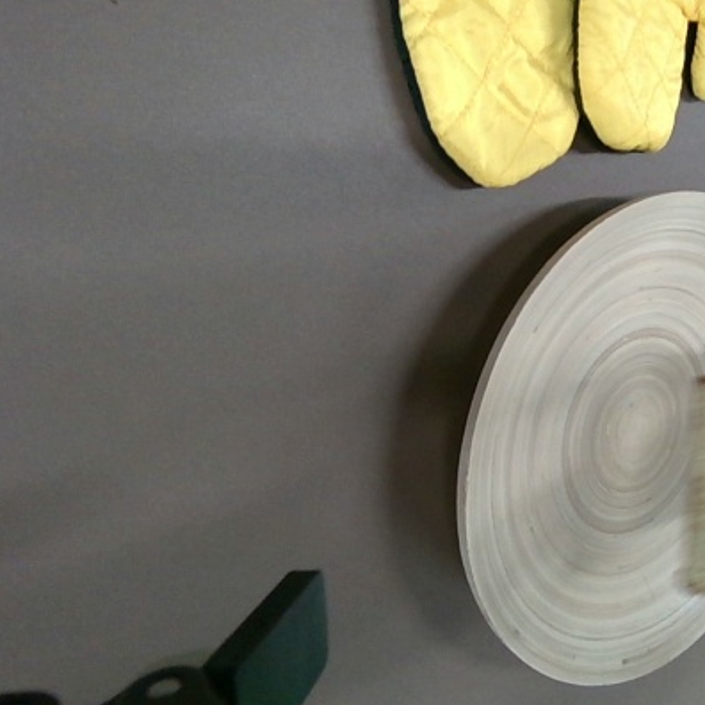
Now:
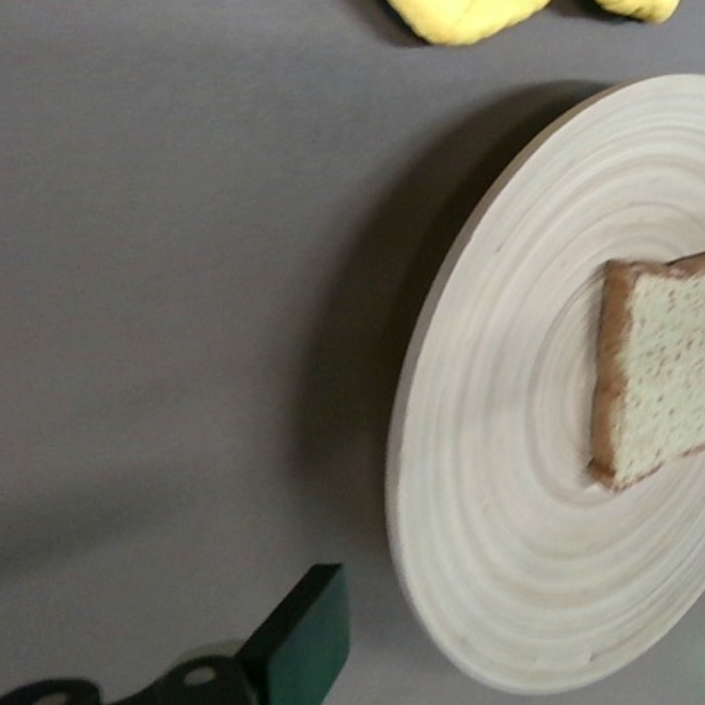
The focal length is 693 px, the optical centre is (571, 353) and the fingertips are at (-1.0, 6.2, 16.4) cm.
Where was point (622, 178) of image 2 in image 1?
[632, 270]
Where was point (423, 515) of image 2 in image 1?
[483, 529]
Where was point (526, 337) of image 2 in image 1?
[559, 394]
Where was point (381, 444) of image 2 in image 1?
[452, 477]
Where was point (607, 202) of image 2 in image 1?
[621, 288]
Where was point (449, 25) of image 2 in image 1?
[497, 174]
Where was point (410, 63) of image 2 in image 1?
[470, 200]
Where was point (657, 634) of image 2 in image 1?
[682, 646]
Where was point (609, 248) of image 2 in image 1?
[625, 323]
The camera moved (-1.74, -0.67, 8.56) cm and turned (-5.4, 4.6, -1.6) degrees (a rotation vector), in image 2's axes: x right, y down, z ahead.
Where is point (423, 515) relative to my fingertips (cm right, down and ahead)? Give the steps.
Same point in image 1: (483, 529)
Lens distortion: small
Corrected for the turn = (483, 529) rotated by (5.4, -4.6, 1.6) degrees = (424, 460)
Parallax in y = 460 - 515 = -55 px
Pixels from centre = 460 - 353 = 107 px
Depth = (focal length * move down - pixels from centre * move ahead) / parallax = (693 * (-0.67) - 107 * 8.56) / (-55) = (-464.31 - 915.92) / (-55) = -1380.23 / (-55) = 25.1 cm
Right of the camera = (x - centre x) * depth / focal length = (423 - 571) * 25.1 / 693 = -5.4 cm
Down from the camera = (y - centre y) * depth / focal length = (515 - 353) * 25.1 / 693 = 5.9 cm
Offset = (right, down, depth) - fingertips = (-5.4, 5.9, 25.1) - (-1.0, 6.2, 16.4) = (-4.4, -0.3, 8.7) cm
Would closing now pinch that exact spot? no
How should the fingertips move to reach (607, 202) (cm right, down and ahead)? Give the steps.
Same point in image 1: (621, 288)
Lens distortion: small
Corrected for the turn = (621, 288) rotated by (5.4, -4.6, 1.6) degrees = (568, 222)
Parallax in x = 568 - 607 = -39 px
Pixels from centre = 568 - 571 = -3 px
Depth = (focal length * move right - pixels from centre * move ahead) / parallax = (693 * (-1.74) - (-3) * 8.56) / (-39) = (-1205.82 - (-25.68)) / (-39) = -1180.14 / (-39) = 30.3 cm
Right of the camera = (x - centre x) * depth / focal length = (607 - 571) * 30.3 / 693 = 1.6 cm
Down from the camera = (y - centre y) * depth / focal length = (202 - 353) * 30.3 / 693 = -6.6 cm
Offset = (right, down, depth) - fingertips = (1.6, -6.6, 30.3) - (-1.0, 6.2, 16.4) = (2.6, -12.8, 13.9) cm
Would closing now pinch that exact spot? no
